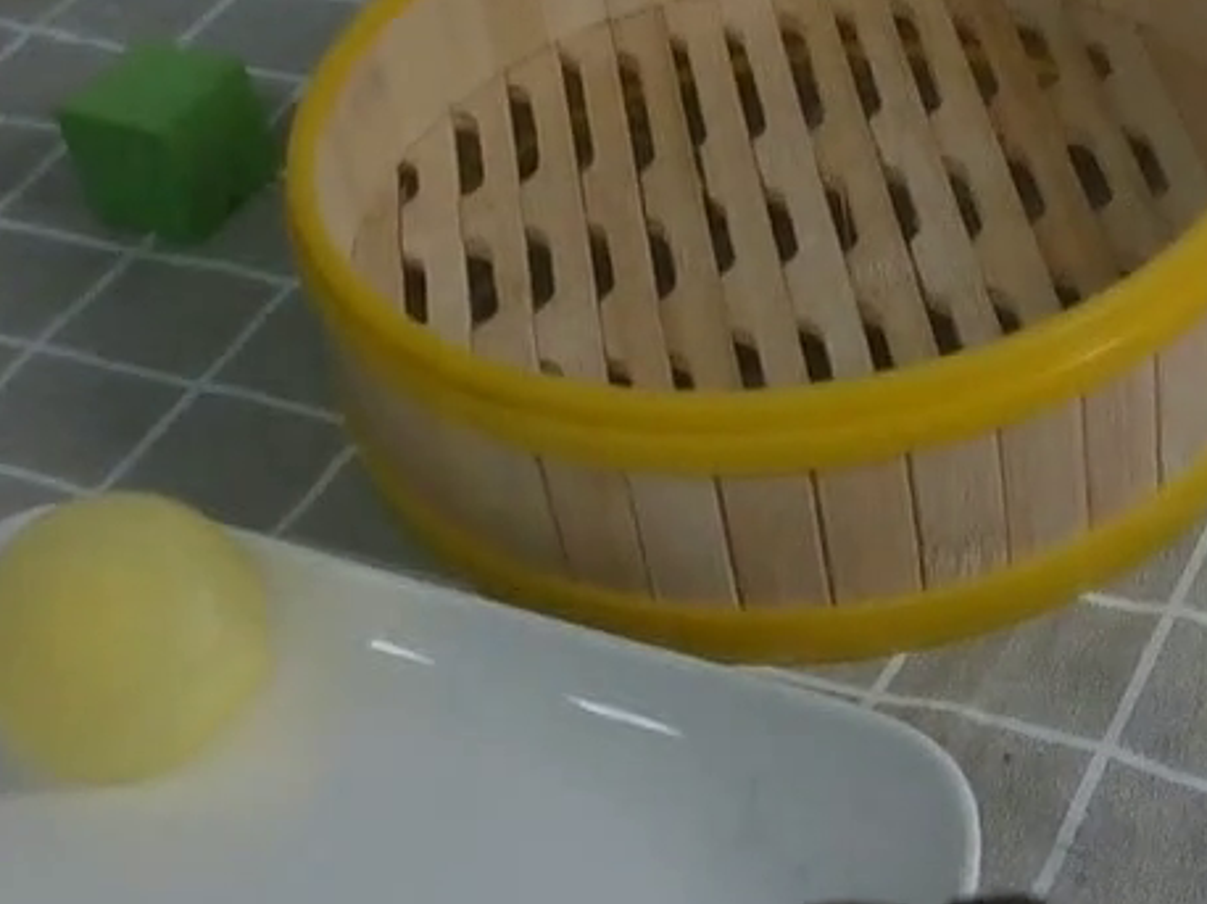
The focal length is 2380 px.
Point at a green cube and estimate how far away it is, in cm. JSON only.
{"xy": [169, 138], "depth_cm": 59.0}
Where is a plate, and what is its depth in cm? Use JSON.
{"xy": [473, 871], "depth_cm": 44.1}
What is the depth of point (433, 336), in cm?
46.2
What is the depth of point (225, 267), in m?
0.60
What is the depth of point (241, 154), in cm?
61.3
